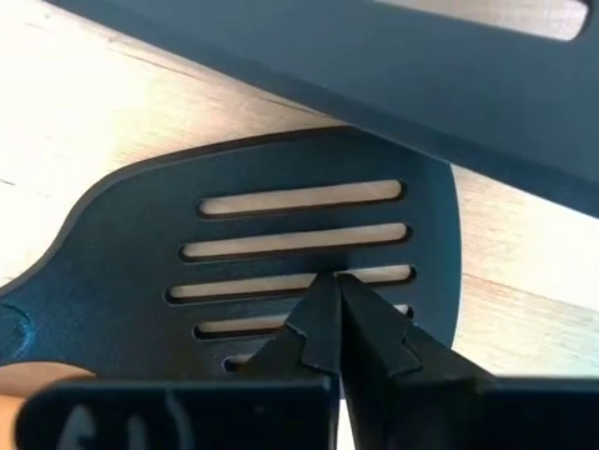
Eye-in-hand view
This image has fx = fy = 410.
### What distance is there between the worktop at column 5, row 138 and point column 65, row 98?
1.9 cm

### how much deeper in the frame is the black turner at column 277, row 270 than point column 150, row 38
2.0 cm

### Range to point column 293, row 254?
10.2 cm

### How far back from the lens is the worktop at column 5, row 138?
9.7 cm

